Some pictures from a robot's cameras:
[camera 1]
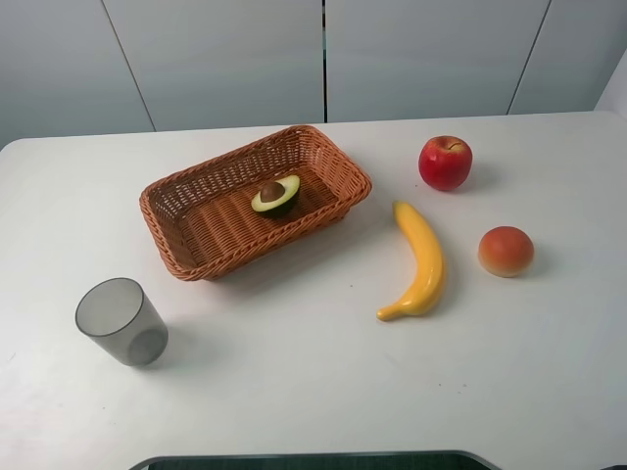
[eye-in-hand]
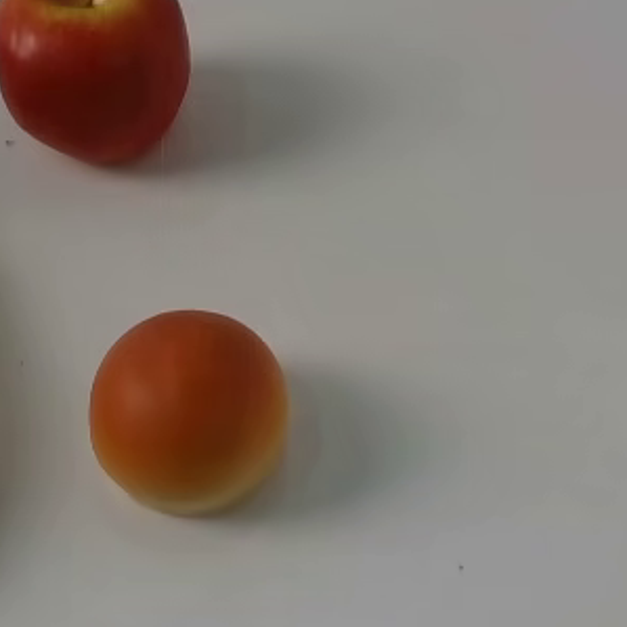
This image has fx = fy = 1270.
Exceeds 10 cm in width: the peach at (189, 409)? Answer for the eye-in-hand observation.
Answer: Nope
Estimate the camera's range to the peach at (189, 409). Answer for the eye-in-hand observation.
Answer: About 39.6 cm
